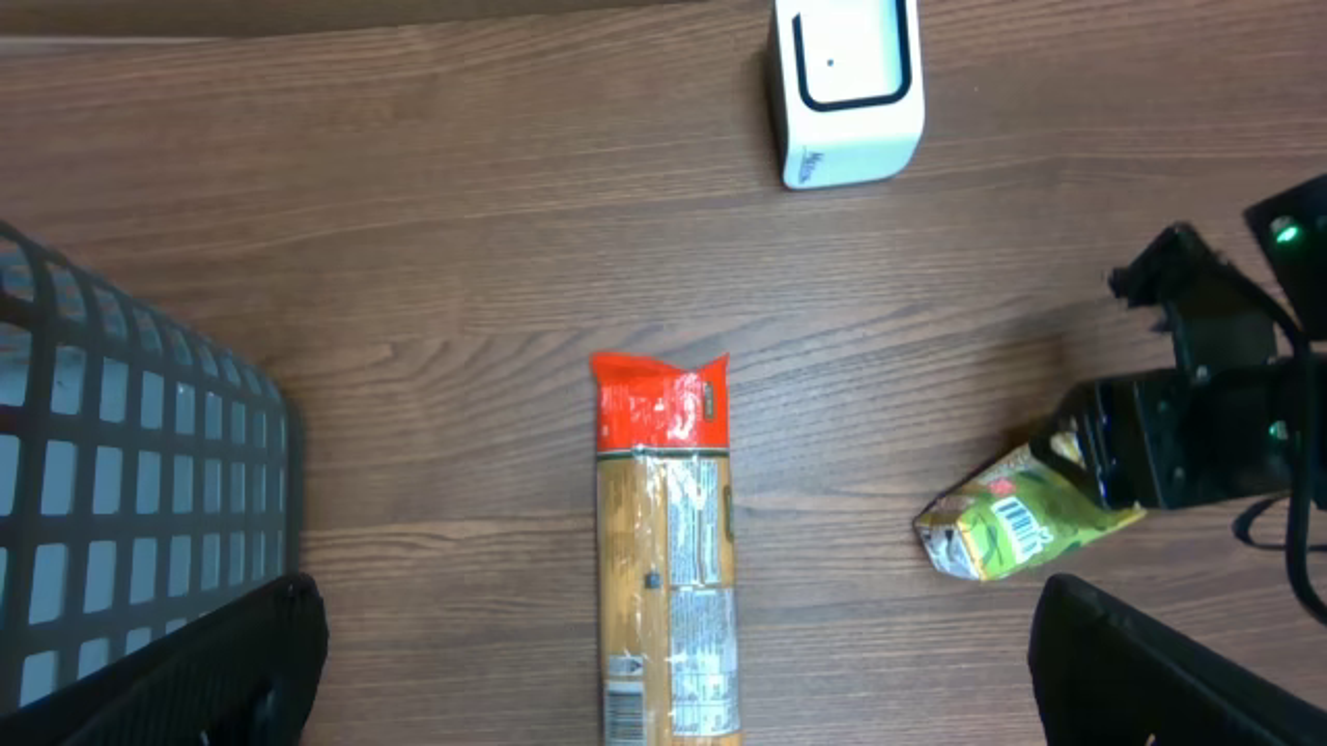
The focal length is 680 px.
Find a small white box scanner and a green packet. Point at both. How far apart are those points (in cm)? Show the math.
Small white box scanner: at (844, 42), depth ≈ 42.5 cm
Green packet: at (1017, 519), depth ≈ 37.9 cm
Gap in the image plane ≈ 30.5 cm
Depth gap = 42.5 − 37.9 = 4.6 cm
Total distance = √(gap in the image plane² + depth gap²) = √(30.5² + 4.6²) = 30.8 cm
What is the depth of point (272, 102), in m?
0.508
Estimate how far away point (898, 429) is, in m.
0.453
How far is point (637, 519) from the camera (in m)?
0.408
